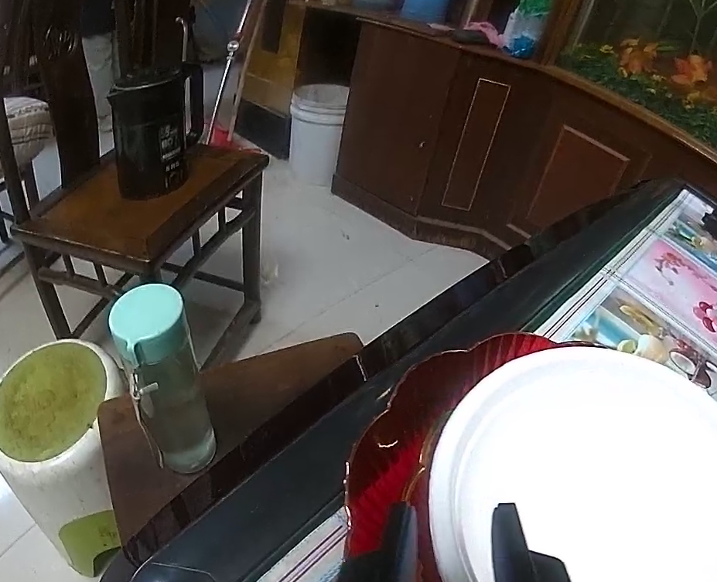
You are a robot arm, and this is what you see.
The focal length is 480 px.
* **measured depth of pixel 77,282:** 81.0 cm
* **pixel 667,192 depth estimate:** 55.5 cm
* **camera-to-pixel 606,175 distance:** 124.5 cm
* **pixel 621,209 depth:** 46.6 cm
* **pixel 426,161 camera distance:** 148.8 cm
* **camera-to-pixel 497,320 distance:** 28.9 cm
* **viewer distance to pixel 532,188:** 143.9 cm
